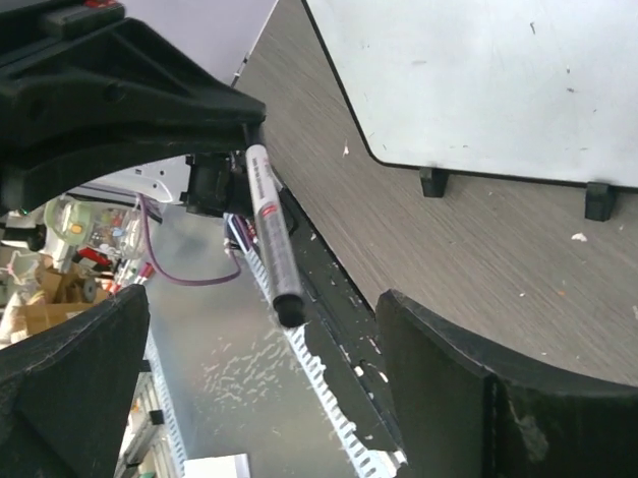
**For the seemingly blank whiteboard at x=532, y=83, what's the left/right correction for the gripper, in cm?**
18.1 cm right

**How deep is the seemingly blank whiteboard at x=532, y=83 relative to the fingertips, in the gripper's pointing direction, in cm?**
18.9 cm

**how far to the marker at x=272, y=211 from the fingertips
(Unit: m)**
0.033 m

